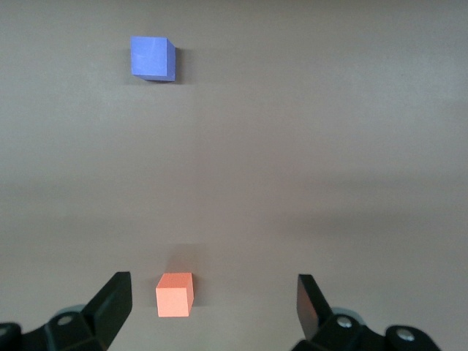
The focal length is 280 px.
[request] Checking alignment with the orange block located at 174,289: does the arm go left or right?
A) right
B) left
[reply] B
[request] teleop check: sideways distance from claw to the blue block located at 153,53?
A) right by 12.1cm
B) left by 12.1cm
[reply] B
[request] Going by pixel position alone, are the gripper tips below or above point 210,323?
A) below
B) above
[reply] B
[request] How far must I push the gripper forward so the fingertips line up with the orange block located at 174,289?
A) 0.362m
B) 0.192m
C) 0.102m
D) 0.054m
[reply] A
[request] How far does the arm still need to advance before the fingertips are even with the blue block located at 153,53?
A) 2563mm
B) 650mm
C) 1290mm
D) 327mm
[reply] D
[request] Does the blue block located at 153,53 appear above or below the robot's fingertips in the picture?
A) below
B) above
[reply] B
